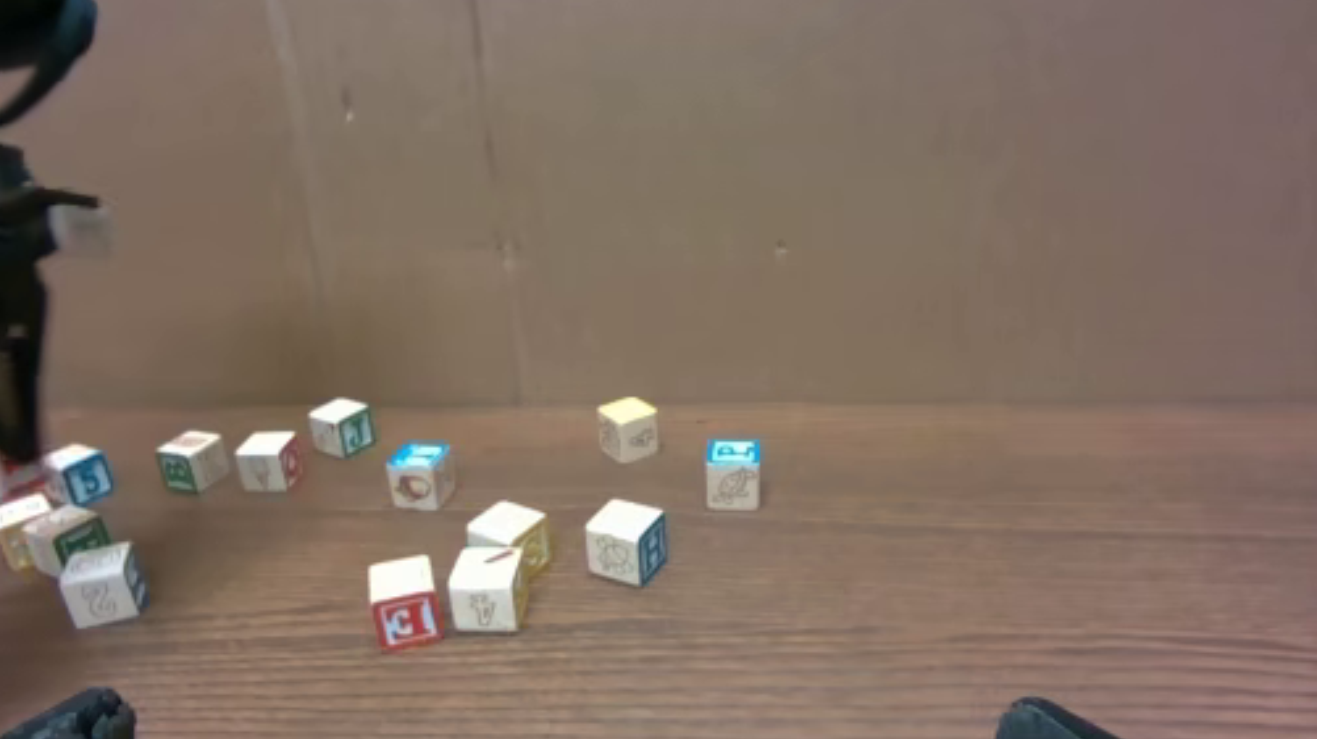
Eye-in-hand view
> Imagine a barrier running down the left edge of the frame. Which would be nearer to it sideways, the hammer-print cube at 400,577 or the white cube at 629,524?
the hammer-print cube
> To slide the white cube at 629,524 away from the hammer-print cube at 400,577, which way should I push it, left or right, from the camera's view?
right
